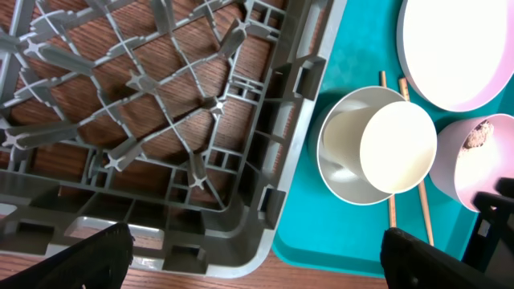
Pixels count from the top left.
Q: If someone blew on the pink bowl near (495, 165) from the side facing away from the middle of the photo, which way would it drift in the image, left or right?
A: left
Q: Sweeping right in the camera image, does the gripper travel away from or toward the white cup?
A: toward
